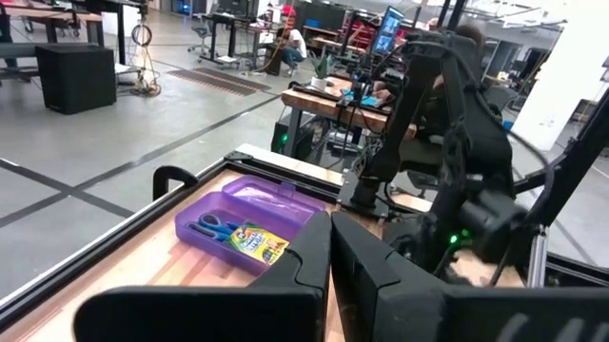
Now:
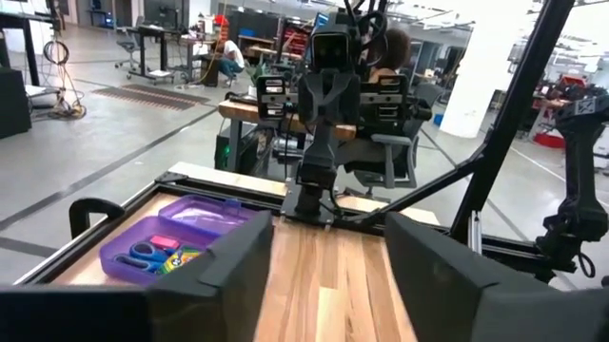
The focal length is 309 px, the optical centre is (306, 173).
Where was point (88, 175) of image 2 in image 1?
[157, 148]
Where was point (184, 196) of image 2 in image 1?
[246, 175]
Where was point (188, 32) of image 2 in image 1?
[257, 21]
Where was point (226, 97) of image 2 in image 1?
[290, 86]
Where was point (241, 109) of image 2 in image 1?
[303, 99]
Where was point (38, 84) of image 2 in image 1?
[124, 63]
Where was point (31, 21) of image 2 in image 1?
[125, 6]
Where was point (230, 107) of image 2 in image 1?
[293, 96]
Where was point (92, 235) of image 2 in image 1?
[169, 199]
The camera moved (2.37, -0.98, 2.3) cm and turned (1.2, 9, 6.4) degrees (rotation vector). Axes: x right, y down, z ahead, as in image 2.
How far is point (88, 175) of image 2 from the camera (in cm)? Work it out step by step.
Same point in image 1: (157, 148)
Lens distortion: small
With the camera's turn undone = (157, 148) rotated by (-1.2, -9, -6.4) degrees = (90, 174)
Parallax in x = 90 − 88 = 2 px, too small to triangulate
Depth ≈ 242.6 cm
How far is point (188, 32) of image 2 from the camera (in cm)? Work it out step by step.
Same point in image 1: (257, 21)
Lens distortion: small
With the camera's turn undone = (257, 21) rotated by (-1.2, -9, -6.4) degrees = (189, 32)
Parallax in x = 189 − 188 = 1 px, too small to triangulate
Depth ≈ 493.4 cm
